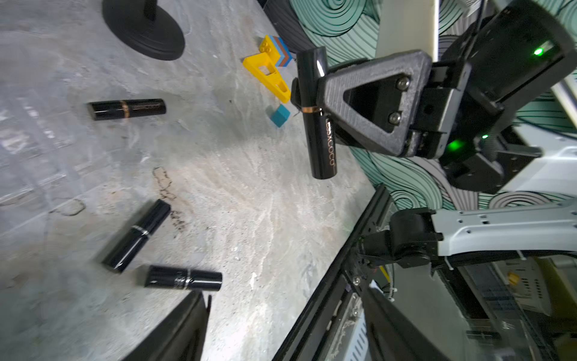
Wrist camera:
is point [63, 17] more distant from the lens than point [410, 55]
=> Yes
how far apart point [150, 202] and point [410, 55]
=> 0.282 meters
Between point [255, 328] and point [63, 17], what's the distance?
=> 0.450 meters
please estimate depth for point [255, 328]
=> 0.255 meters
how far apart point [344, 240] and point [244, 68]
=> 0.424 meters
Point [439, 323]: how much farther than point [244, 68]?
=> 0.077 meters
